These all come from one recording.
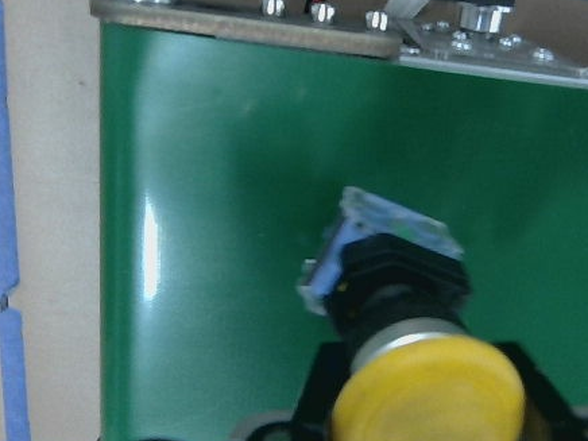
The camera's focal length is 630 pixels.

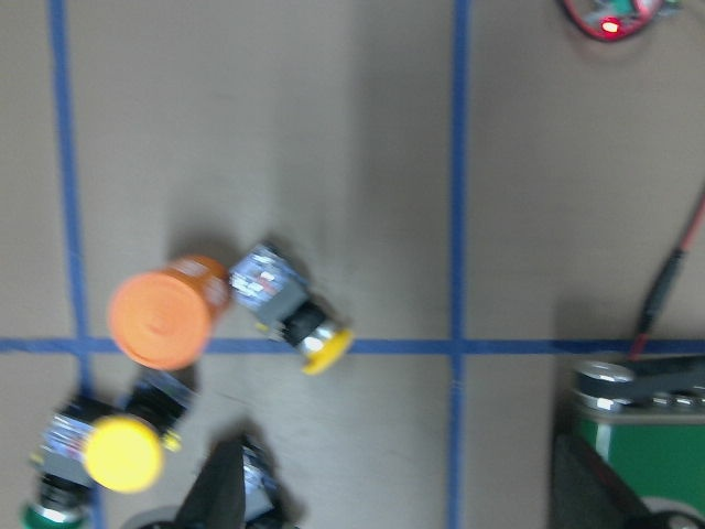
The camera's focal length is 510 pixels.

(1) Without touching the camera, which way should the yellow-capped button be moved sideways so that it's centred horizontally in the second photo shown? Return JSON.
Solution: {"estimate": "right"}
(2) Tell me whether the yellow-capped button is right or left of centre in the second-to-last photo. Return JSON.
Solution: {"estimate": "right"}
